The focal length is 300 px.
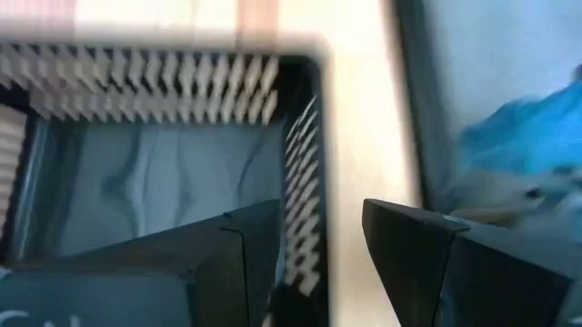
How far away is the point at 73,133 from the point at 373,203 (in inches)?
7.65

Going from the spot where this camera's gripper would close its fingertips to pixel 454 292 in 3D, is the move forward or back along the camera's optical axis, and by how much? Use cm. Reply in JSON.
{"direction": "back", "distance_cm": 5.5}

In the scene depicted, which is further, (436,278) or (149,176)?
(149,176)

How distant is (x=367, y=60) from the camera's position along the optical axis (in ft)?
0.802

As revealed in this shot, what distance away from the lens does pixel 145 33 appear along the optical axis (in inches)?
8.65

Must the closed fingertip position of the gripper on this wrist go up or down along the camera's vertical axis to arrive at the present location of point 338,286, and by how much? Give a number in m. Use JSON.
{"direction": "down", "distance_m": 0.055}

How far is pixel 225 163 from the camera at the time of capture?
19.6 centimetres

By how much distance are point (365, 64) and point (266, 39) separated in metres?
0.083

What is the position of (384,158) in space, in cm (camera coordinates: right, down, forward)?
(6.7, -0.6, 21.7)

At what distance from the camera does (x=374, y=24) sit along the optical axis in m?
0.258

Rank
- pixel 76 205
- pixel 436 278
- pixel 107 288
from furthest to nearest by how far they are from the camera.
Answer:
pixel 76 205, pixel 436 278, pixel 107 288

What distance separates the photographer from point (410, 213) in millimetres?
79

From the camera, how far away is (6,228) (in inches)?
6.49

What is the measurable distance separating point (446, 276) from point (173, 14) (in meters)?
0.255

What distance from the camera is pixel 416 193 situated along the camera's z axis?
21.2cm

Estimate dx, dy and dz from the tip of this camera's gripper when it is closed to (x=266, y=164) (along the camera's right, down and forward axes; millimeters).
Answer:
(-28, -21, 91)

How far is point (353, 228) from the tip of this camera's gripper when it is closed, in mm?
94

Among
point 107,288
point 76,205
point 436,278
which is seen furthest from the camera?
point 76,205

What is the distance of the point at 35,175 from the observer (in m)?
0.177

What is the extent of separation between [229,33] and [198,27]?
2.4cm

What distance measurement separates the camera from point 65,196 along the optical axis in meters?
0.175

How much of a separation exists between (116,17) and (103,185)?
0.433ft

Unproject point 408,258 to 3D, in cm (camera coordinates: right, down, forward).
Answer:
(2.8, 2.2, 7.2)

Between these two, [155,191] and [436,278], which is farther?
[155,191]

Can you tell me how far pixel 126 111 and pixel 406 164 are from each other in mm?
198

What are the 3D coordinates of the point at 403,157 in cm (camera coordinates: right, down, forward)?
(8.2, -0.7, 22.0)

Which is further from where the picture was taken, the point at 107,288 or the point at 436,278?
the point at 436,278
